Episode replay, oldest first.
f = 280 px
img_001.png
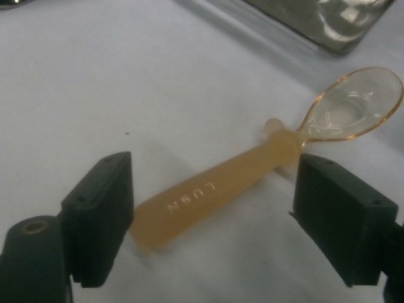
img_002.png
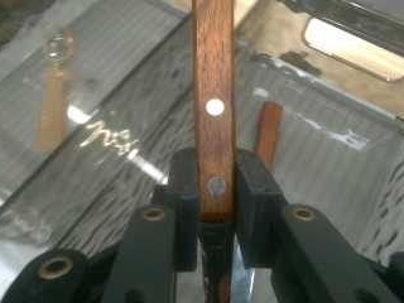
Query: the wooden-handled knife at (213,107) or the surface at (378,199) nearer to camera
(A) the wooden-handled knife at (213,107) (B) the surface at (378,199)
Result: A
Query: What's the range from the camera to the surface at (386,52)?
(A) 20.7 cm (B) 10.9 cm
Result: A
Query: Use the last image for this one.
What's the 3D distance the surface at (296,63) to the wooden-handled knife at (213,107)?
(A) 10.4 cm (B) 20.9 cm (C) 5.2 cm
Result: B
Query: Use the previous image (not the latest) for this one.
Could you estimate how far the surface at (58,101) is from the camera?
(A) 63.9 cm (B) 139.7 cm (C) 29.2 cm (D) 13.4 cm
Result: D
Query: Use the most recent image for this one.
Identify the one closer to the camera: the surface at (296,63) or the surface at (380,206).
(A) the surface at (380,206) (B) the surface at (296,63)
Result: A
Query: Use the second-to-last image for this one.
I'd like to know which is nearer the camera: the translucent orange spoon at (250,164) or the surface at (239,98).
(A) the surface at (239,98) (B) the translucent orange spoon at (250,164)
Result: B
